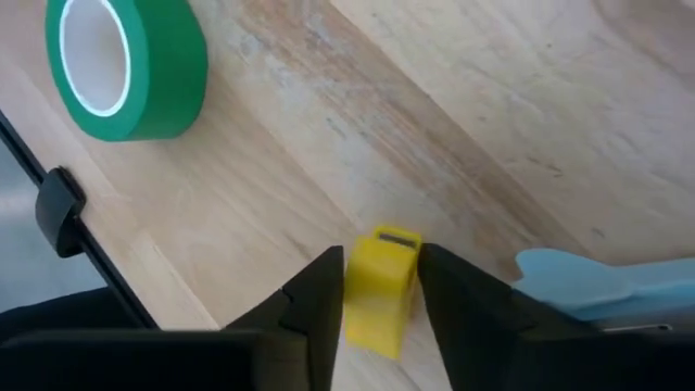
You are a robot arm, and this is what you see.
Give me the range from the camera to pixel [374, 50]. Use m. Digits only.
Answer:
0.104
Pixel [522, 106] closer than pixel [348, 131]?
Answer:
yes
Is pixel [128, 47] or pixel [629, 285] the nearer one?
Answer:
pixel [629, 285]
